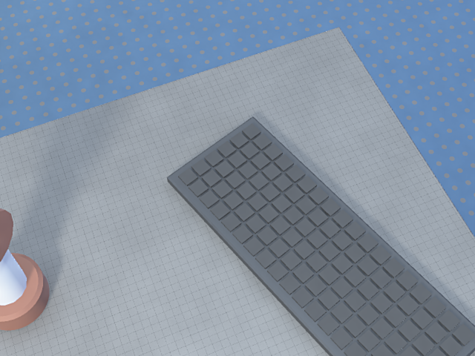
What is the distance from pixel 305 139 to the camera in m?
0.850

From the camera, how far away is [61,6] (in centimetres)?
199.0

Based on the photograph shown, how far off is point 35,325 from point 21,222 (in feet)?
0.408

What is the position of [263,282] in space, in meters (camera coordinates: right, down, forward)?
(0.028, 0.110, 0.749)

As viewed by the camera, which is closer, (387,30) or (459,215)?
(459,215)

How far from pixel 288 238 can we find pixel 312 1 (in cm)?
135.4

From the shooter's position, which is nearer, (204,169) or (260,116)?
(204,169)

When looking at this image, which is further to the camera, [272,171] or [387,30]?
[387,30]

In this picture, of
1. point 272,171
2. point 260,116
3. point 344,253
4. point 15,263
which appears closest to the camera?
point 15,263

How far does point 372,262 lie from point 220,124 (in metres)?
0.249

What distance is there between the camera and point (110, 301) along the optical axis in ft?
2.457

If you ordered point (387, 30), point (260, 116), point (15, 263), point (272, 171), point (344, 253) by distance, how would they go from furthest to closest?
point (387, 30) → point (260, 116) → point (272, 171) → point (344, 253) → point (15, 263)

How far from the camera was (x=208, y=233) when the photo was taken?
0.788 meters

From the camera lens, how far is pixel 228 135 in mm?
837

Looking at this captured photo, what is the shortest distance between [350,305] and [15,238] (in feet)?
1.217

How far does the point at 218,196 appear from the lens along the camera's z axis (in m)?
0.796

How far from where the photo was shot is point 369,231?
0.771 metres

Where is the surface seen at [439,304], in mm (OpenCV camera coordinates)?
(205, 129, 725)

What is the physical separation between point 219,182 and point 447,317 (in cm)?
28.2

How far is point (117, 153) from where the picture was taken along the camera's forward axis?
842 mm

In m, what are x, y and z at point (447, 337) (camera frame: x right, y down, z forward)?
(0.209, 0.159, 0.711)

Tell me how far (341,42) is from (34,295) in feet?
1.624

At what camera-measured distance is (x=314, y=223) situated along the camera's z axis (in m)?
0.776
